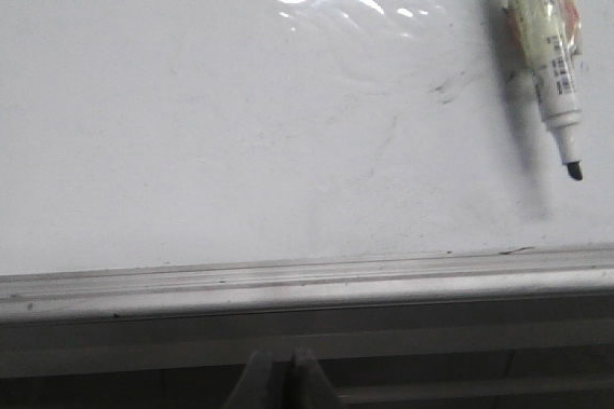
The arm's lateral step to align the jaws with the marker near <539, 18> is 10.7 centimeters to the right.
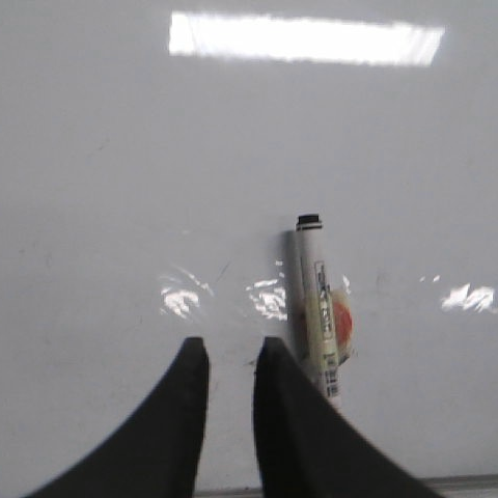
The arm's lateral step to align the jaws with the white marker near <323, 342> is 5.2 centimeters to the right.
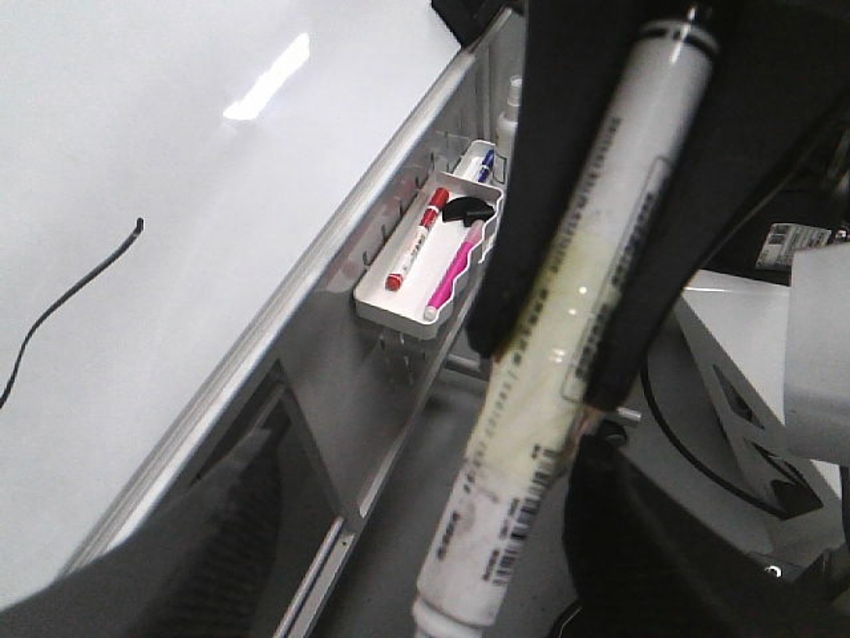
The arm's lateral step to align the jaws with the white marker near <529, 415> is 1.6 centimeters to the right.
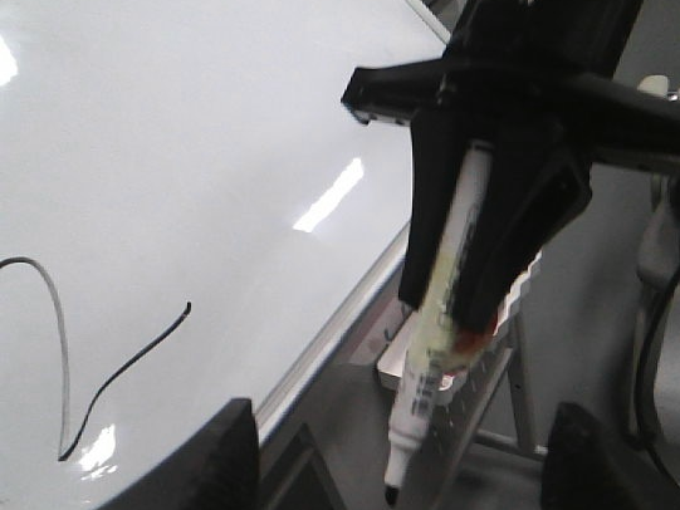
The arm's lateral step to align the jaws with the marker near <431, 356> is 1.1 centimeters to the right.
